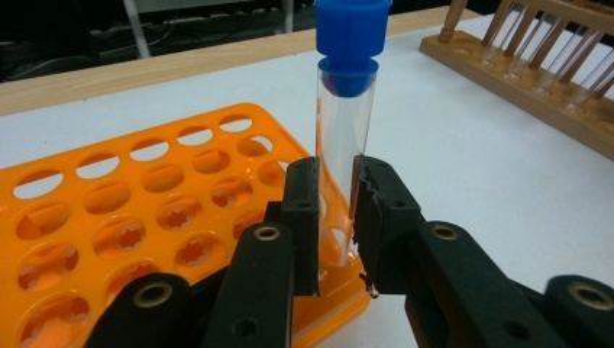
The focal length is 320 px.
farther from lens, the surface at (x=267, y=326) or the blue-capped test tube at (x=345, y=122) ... The blue-capped test tube at (x=345, y=122)
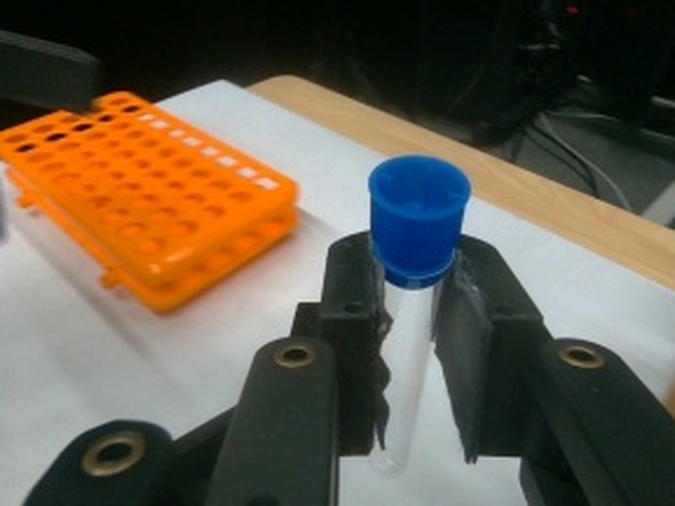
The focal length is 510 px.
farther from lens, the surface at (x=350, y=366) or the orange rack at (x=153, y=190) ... The orange rack at (x=153, y=190)
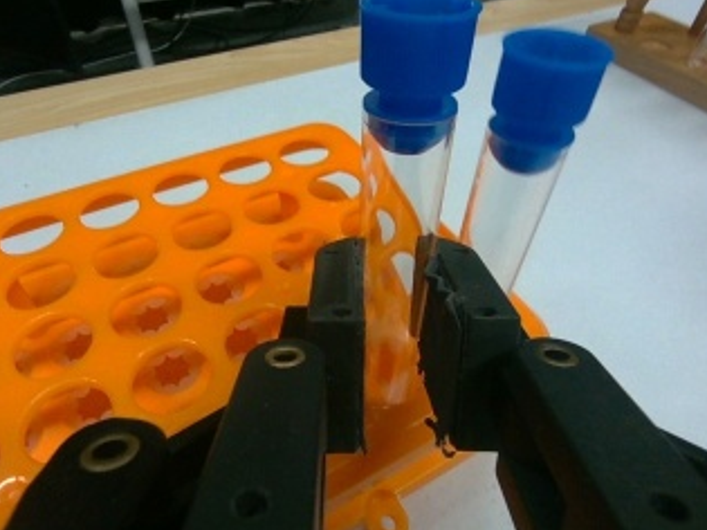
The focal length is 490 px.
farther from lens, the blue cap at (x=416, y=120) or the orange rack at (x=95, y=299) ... The orange rack
